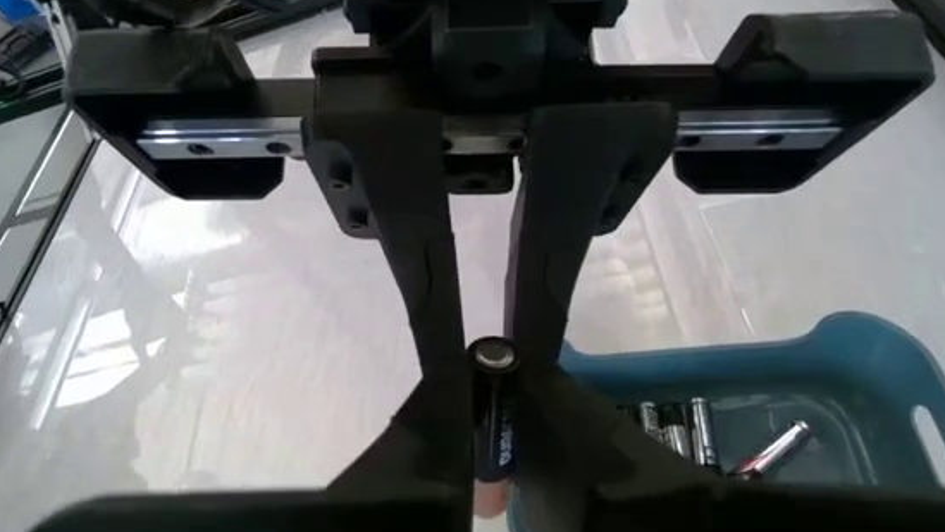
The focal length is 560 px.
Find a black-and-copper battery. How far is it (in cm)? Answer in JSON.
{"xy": [493, 353], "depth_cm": 10.1}
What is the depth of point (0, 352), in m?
0.469
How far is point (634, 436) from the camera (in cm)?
6.9
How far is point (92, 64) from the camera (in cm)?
11.5
